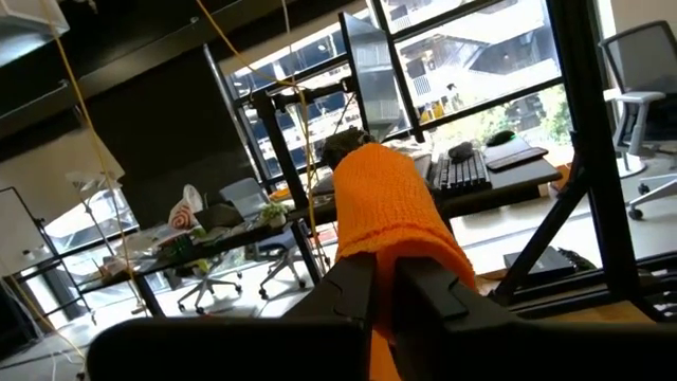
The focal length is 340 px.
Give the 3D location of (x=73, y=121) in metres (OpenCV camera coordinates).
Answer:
(-2.737, -0.743, 3.452)

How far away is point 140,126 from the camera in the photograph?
11.264ft

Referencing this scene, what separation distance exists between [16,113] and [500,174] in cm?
460.5

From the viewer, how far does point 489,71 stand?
300.6cm

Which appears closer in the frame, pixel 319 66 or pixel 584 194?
pixel 584 194

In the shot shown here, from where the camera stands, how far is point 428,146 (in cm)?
130.3

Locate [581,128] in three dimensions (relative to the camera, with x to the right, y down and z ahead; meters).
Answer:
(0.343, -0.093, 0.484)

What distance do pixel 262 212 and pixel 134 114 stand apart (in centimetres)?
235.1

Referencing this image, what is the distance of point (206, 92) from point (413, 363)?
364.7cm

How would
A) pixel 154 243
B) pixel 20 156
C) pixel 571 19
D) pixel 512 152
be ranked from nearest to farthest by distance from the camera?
pixel 571 19 → pixel 512 152 → pixel 154 243 → pixel 20 156

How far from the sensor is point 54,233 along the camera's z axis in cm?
365.3

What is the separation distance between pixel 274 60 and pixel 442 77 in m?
1.563

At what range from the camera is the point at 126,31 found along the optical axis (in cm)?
322.1

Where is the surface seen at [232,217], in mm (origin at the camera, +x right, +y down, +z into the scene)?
(-729, 157, 2280)

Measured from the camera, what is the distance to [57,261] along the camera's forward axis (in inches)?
143.85

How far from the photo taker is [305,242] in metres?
2.333

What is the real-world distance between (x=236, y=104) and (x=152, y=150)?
0.996 m

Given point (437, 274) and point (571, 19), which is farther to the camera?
point (571, 19)

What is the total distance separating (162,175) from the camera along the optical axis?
3.493 m

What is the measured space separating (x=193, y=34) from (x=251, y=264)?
222.8 cm

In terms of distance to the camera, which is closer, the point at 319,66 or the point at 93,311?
the point at 319,66

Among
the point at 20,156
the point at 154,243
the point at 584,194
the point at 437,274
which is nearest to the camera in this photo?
the point at 437,274

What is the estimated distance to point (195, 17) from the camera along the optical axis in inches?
122.42
